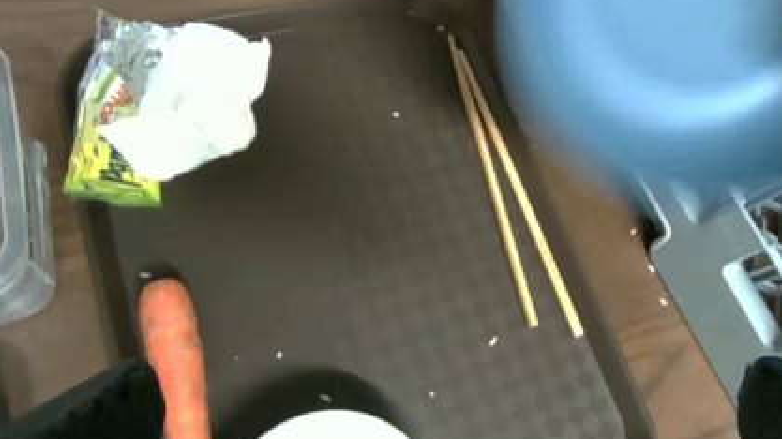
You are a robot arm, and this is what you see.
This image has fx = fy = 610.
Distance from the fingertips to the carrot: 0.29m.
